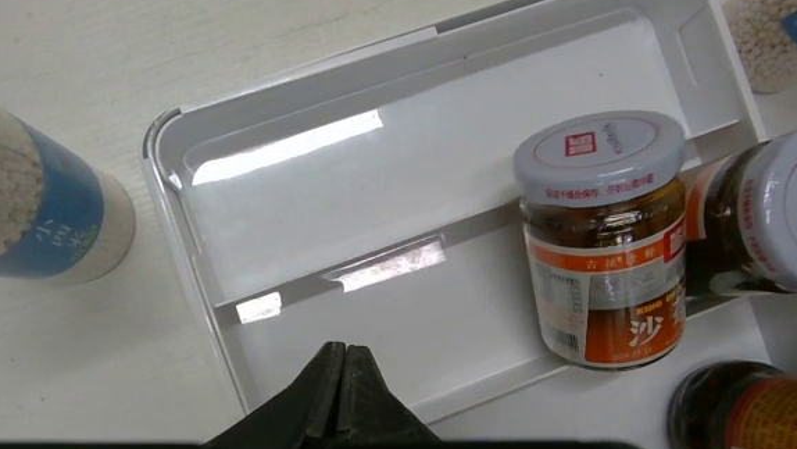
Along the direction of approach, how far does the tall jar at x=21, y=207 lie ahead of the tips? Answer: Close to 1.9in.
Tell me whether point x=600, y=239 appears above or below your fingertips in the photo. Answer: Point x=600, y=239 appears above the fingertips in the photo.
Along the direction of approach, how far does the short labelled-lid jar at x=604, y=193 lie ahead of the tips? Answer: Close to 2.7in.
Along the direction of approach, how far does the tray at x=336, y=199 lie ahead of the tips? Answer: Close to 5.0in.
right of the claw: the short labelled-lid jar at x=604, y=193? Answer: yes
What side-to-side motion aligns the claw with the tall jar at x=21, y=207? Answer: Best guess: 4.1in left.
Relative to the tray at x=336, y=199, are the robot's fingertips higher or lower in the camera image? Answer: The robot's fingertips are lower in the camera image.
